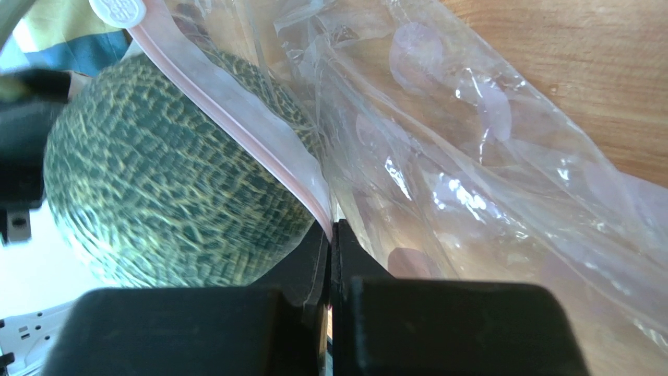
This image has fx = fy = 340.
Of the two, the melon seen at column 173, row 203 and point column 389, row 201, which is closest to the camera? The melon seen at column 173, row 203 sits closer.
From the camera, how far is point column 600, row 244? Report lengths in cm. Looks like 9.2 centimetres.
Next: point column 115, row 110 or point column 484, row 45, which is closer to the camera? Closer: point column 484, row 45
Can you estimate how far the melon seen at column 173, row 203 is from point column 115, row 110? Report lengths in cm. 4.0 centimetres or so.
When you look at this photo, can you tell me which of the two, point column 153, row 279 or point column 74, row 32, is positioned farther away from the camera that took it? The farther one is point column 74, row 32.
Can you measure point column 600, row 244 to point column 198, row 95? Report lengths in cm. It's about 13.2 centimetres.
how far is it point column 74, row 32 to point column 389, row 201
Report lengths in cm. About 47.1 centimetres, straight-line.
Based on this photo, what's the distance between point column 153, row 279 and point column 484, row 45? Report lengths in cm. ~13.5 centimetres
